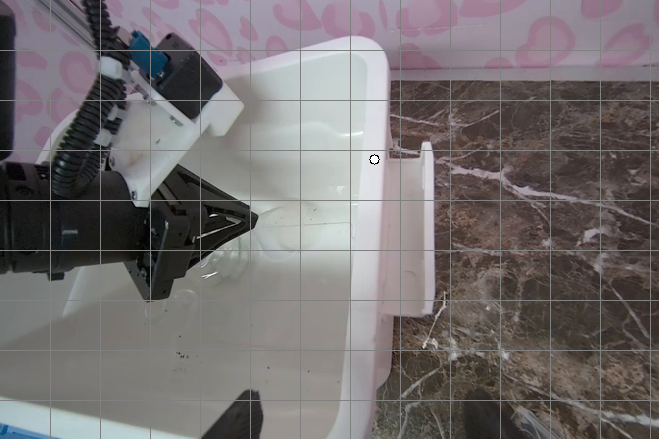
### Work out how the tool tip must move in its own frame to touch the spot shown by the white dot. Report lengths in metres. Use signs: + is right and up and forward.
0.010, 0.054, 0.094

